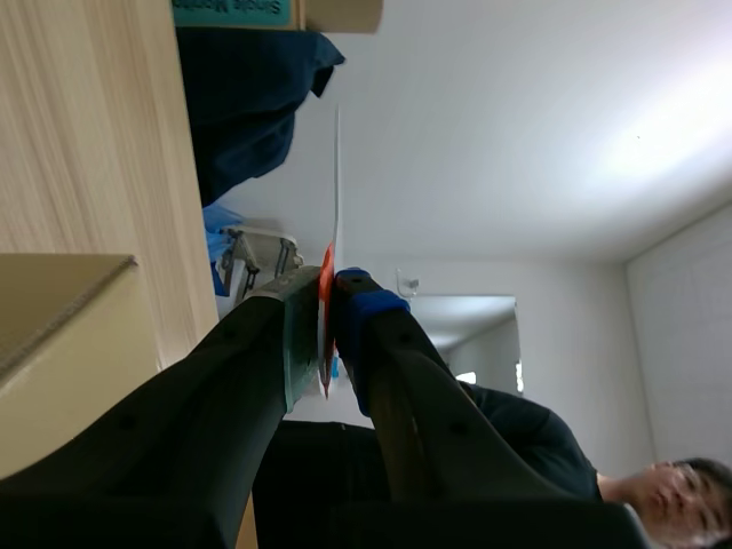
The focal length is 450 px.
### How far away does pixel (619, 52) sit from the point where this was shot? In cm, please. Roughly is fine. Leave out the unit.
111

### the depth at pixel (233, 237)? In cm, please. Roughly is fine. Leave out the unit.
201

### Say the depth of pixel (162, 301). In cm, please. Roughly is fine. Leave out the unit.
41

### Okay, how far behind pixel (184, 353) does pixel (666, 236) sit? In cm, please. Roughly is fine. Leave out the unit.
163

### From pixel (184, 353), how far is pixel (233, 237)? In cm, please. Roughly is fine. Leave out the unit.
163

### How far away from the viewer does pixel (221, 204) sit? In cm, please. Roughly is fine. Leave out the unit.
197

